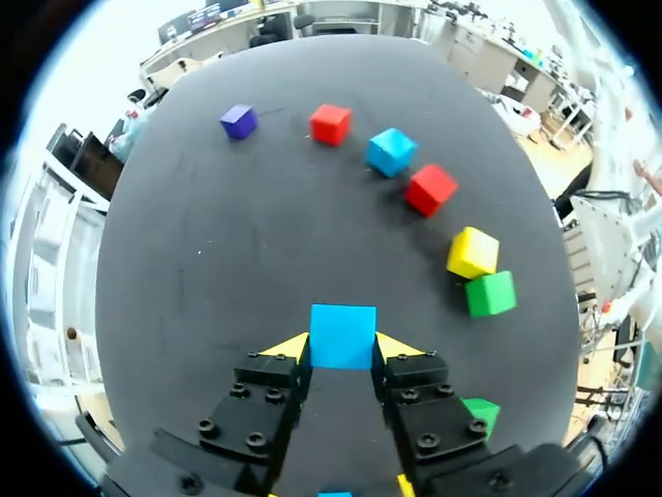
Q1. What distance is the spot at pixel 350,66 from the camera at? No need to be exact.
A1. Approx. 271 millimeters.

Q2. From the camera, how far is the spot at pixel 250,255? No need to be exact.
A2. Approx. 174 millimeters.

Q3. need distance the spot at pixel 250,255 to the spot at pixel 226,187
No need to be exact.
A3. Approx. 84 millimeters.

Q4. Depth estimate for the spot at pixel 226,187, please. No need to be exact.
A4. Approx. 195 millimeters.

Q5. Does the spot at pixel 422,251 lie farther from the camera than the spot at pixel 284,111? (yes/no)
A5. No.

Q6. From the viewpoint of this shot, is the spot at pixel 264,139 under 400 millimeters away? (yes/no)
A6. Yes.

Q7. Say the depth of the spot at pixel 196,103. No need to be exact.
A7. Approx. 258 millimeters.

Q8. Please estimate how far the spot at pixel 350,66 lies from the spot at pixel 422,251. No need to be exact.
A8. Approx. 335 millimeters.

